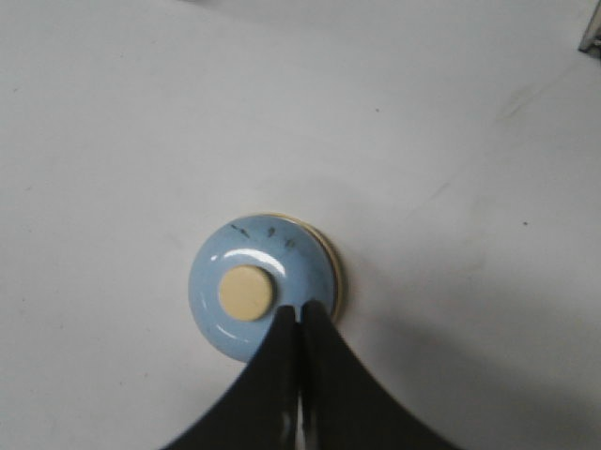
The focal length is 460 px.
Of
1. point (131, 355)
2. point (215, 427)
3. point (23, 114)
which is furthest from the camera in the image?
point (23, 114)

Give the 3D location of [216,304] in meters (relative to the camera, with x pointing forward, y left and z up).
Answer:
(0.175, 0.031, -0.034)

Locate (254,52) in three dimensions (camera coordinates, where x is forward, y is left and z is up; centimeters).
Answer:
(22.5, 2.1, 7.9)

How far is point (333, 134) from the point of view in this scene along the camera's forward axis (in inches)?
8.44

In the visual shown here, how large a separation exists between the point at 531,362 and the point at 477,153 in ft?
0.297

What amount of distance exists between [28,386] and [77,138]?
121 mm

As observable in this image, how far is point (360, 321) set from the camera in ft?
0.664

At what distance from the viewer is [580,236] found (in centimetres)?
19.5

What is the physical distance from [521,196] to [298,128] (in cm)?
10.3

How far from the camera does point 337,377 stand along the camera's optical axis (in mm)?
80

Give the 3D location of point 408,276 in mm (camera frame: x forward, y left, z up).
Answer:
(202, -48, -27)

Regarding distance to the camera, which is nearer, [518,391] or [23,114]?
[518,391]

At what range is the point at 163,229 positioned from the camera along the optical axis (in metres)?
0.219

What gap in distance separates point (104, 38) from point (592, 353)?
0.266 m

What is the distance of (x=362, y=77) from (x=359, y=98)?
1.0cm

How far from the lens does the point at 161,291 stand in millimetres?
216

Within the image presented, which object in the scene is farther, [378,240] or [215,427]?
[378,240]

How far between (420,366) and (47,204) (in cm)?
19.1

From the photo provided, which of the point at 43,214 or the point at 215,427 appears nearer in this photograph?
the point at 215,427

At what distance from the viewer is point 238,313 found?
0.167 meters

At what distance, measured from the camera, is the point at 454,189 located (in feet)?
0.670

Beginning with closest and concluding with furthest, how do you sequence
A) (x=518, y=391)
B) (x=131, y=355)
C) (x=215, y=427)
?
1. (x=215, y=427)
2. (x=518, y=391)
3. (x=131, y=355)

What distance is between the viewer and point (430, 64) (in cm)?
21.3
